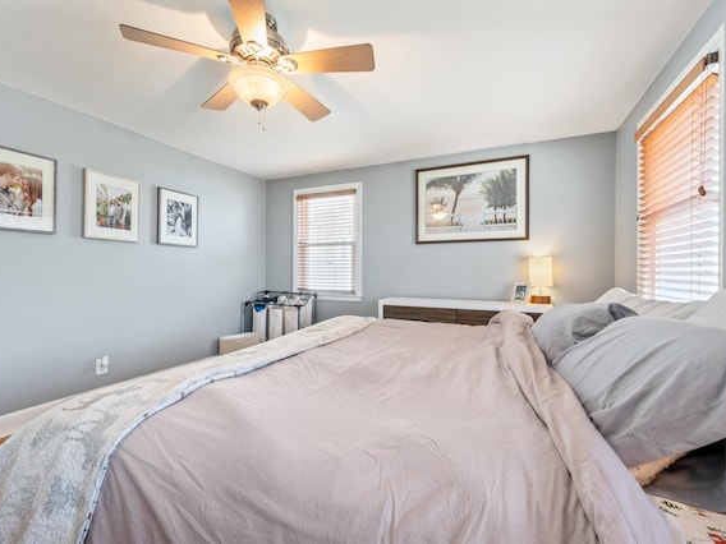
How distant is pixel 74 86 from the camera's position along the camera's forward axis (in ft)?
7.18

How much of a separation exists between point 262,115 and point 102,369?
2575mm

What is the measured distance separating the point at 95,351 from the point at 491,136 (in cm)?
406

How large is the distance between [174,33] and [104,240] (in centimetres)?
189

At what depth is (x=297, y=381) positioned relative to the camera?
126 centimetres

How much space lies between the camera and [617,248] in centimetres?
306

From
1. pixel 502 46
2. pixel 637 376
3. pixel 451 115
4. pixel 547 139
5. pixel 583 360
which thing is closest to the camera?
pixel 637 376

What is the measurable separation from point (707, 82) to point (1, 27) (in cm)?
367

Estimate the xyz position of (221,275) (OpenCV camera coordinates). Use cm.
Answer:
(-176, 4, 391)

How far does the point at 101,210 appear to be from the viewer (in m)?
2.68

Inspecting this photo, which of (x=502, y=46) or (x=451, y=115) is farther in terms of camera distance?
(x=451, y=115)

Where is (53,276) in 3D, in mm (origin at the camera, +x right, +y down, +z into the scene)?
(-2414, 36, 2391)

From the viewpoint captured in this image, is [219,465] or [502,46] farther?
[502,46]

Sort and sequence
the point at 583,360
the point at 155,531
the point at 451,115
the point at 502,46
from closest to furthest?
the point at 155,531 < the point at 583,360 < the point at 502,46 < the point at 451,115

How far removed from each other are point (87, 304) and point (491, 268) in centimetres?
378

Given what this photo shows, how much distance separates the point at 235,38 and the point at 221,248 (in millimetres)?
2675

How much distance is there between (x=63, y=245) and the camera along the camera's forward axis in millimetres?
2453

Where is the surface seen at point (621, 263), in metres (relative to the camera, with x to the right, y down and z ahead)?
(2.27, -0.07, 2.95)

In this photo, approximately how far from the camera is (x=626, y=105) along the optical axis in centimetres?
262

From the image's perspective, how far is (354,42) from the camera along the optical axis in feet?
6.08

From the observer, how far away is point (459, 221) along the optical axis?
360cm

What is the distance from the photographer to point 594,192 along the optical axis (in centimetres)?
318

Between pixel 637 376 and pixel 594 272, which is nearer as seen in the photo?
pixel 637 376
